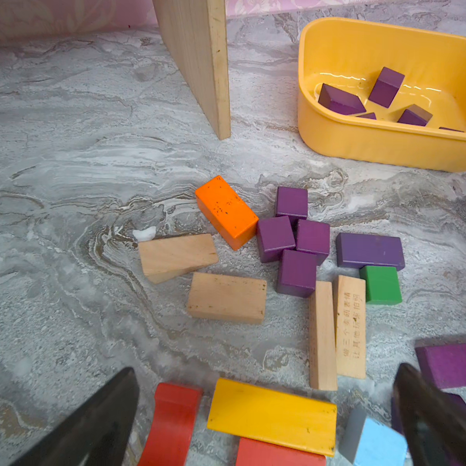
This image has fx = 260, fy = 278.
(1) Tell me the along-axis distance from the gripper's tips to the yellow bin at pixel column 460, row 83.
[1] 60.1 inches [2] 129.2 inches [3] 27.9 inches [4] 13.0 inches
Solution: [4]
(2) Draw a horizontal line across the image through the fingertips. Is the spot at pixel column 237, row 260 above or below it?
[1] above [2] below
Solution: [1]
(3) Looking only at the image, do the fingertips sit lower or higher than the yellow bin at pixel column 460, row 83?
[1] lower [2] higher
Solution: [1]
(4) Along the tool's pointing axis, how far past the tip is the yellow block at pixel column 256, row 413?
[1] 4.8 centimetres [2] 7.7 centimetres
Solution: [1]
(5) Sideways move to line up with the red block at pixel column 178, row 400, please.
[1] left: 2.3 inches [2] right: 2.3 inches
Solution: [1]
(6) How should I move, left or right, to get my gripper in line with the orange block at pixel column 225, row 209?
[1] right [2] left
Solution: [2]
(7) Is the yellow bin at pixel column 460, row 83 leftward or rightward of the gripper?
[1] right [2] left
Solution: [1]
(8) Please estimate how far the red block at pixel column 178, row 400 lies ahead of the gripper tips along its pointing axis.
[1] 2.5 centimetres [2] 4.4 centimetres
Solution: [2]
